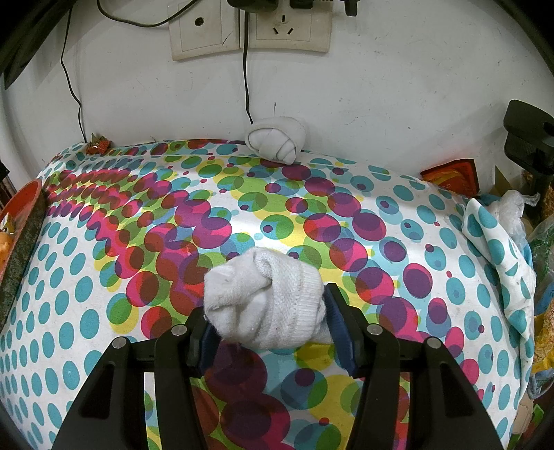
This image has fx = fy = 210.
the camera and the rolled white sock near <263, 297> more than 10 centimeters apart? no
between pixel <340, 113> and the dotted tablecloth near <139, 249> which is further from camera pixel <340, 113>
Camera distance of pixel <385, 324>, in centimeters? 11.3 centimeters
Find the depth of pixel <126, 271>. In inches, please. 5.3 inches
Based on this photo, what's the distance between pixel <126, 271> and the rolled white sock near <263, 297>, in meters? 0.123 meters
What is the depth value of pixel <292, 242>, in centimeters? 15.4 centimeters
